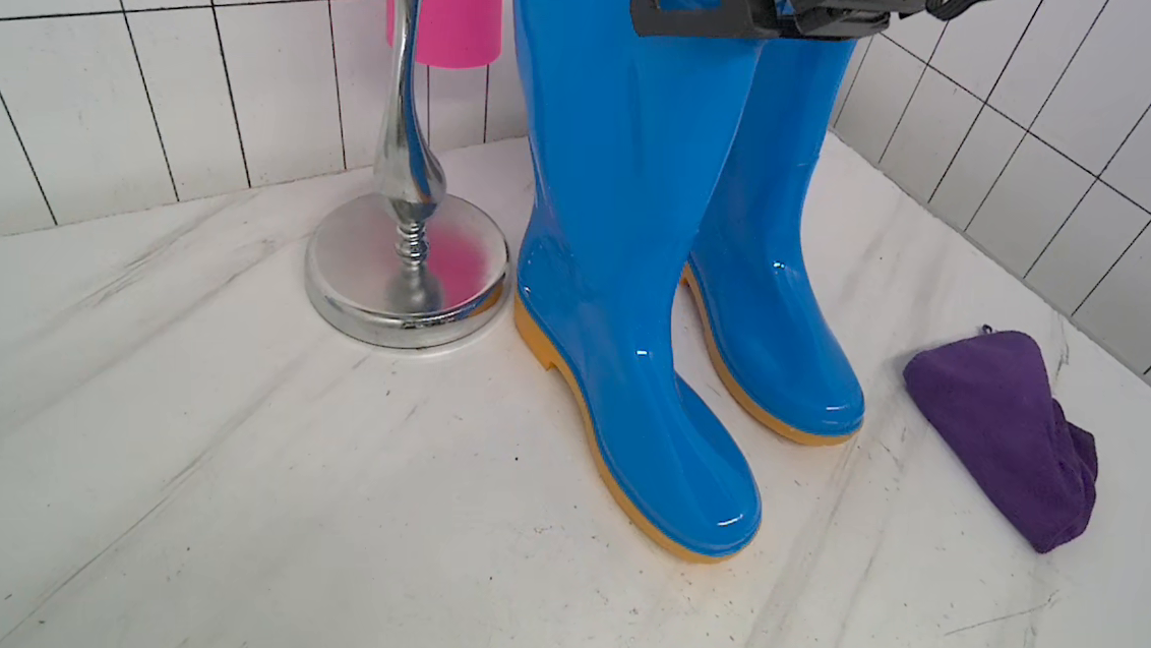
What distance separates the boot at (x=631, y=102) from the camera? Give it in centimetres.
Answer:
About 33.7cm.
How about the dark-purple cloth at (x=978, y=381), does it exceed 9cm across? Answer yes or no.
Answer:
No.
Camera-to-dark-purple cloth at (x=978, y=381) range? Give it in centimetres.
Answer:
About 50.3cm.
